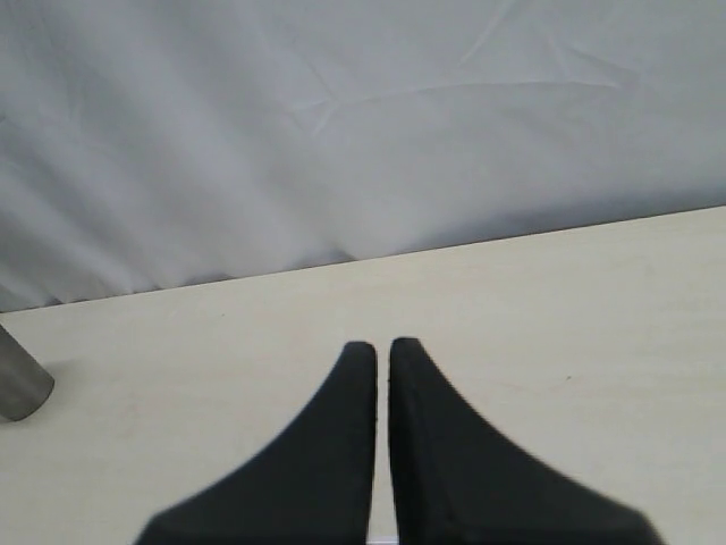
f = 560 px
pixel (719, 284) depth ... 42.8 cm.
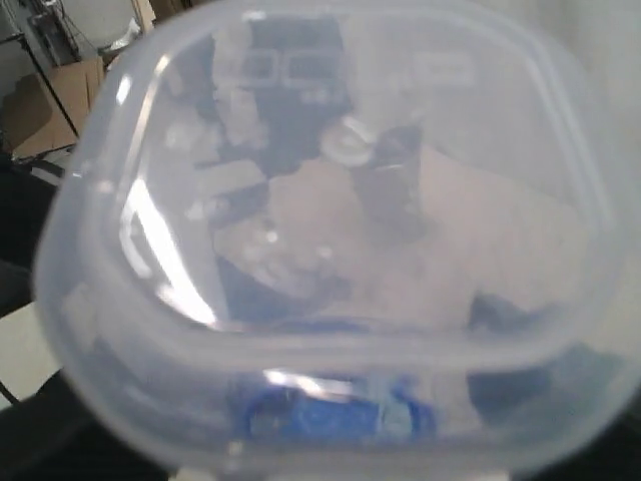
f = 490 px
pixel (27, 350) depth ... 56.8 cm.
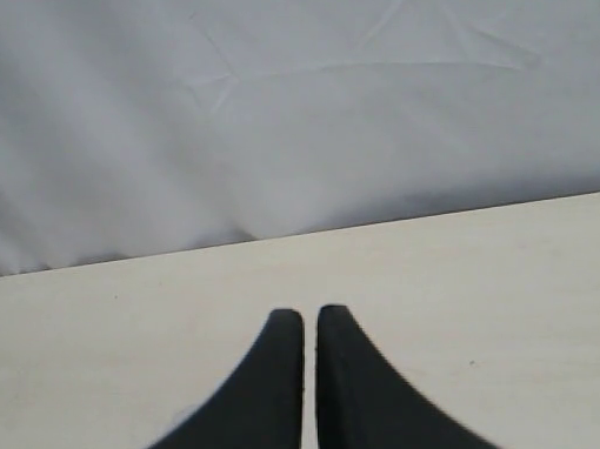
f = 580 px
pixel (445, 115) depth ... 50.1 cm.
